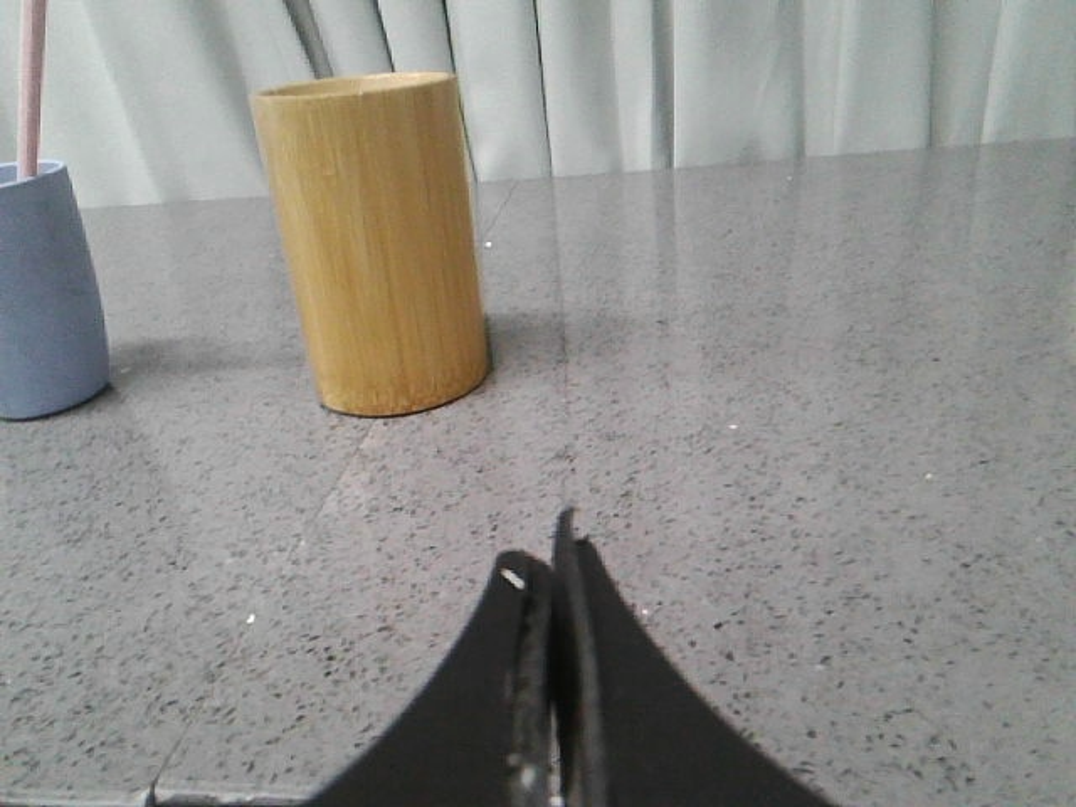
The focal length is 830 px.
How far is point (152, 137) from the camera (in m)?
0.79
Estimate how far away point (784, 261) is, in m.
0.49
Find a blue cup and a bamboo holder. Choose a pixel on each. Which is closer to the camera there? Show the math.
Blue cup: pixel (54, 343), depth ≈ 37.9 cm
Bamboo holder: pixel (363, 150), depth ≈ 30.9 cm
Compare the depths: 30.9 < 37.9
Closer to the camera: bamboo holder
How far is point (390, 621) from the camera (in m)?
0.24
